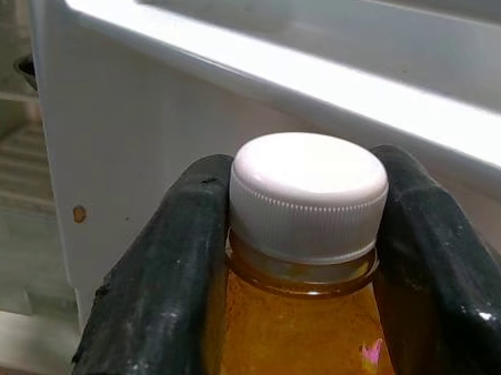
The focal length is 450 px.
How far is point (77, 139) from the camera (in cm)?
29.7
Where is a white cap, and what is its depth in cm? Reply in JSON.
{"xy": [307, 191], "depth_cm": 7.0}
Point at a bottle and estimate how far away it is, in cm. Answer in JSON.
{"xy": [307, 357], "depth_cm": 8.4}
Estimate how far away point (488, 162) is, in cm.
11.2
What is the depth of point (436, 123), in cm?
13.3
